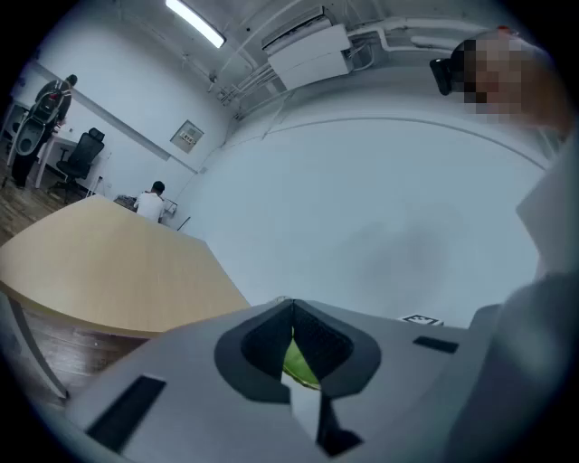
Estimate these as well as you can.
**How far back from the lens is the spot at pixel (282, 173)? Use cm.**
93.9 cm or so.

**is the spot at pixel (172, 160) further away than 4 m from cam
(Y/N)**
N

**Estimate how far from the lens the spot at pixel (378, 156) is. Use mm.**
It's 583 mm away.

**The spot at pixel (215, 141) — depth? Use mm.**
About 2399 mm.

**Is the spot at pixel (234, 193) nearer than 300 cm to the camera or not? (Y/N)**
Y

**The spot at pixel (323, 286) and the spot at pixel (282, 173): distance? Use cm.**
Approximately 79.1 cm.

